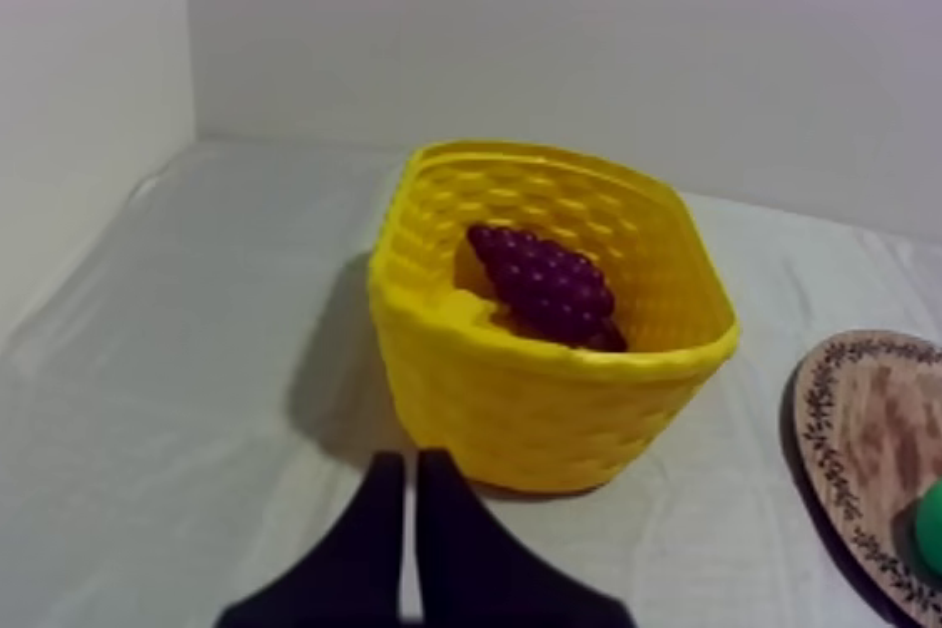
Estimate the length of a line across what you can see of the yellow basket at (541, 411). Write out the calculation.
True size ≈ 16.9 cm
Opposite edges: (371, 259), (704, 378)
Size in the image = sqrt((704 - 371)^2 + (378 - 259)^2) = 354 px
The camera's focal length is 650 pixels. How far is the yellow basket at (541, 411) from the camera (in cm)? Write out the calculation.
Distance from the camera = focal length * true size / size in the image = 650 * 16.9 / 354 = 31.0 cm
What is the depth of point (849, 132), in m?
0.569
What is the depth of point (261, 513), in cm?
32.5
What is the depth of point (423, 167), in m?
0.430
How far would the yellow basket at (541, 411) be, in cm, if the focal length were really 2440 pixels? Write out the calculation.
Distance from the camera = focal length * true size / size in the image = 2440 * 16.9 / 354 = 116.5 cm
